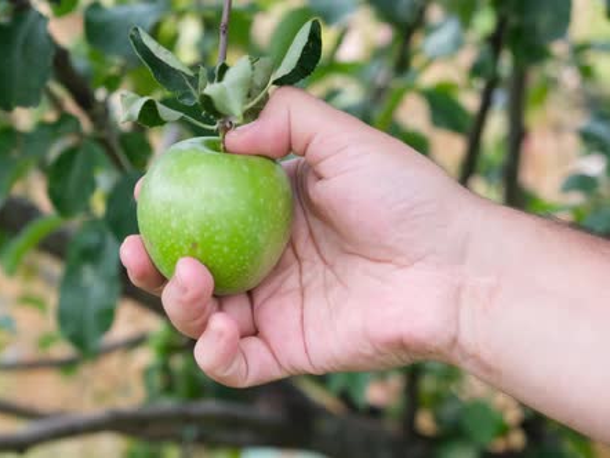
**Depth to the green apple seen at x=215, y=213, please.**
56.6 centimetres

**Work out how far pixel x=411, y=3 is from the camera's viewpoint.**
79.0 centimetres

**Where along the depth axis is pixel x=359, y=243, counting from the camera?**
63.3 centimetres

**Depth reading at pixel x=607, y=338?**
58.8 centimetres

